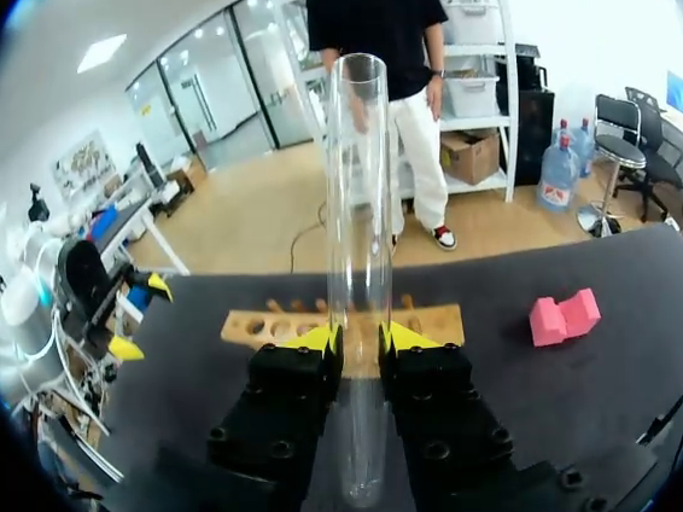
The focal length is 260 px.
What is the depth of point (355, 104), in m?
0.101
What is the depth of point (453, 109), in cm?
122.5
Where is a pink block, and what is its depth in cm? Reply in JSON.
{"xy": [548, 325], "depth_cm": 20.3}
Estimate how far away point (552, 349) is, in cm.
21.1
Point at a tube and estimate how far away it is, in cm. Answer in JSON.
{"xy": [357, 144], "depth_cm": 9.9}
